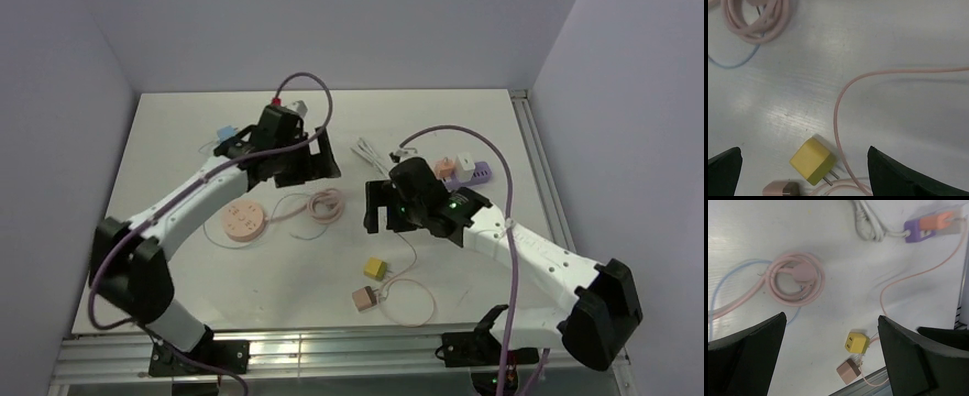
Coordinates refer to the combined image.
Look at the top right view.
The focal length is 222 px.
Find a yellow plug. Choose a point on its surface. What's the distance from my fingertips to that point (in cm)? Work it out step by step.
Where the fingertips would meet: at (803, 153), depth: about 14.9 cm
Yellow plug: at (812, 159), depth: about 26.7 cm
Forward = object depth - fingertip depth = 26.7 - 14.9 = 11.8 cm
Right of the fingertips: about 0.7 cm
Down from the fingertips: about 2.3 cm
Total distance = sqrt(forward^2 + right^2 + down^2) = sqrt(11.8^2 + 0.7^2 + 2.3^2) = 12.0 cm
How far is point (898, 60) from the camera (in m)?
0.243
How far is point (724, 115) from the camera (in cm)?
32.1
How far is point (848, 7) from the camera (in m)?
0.247
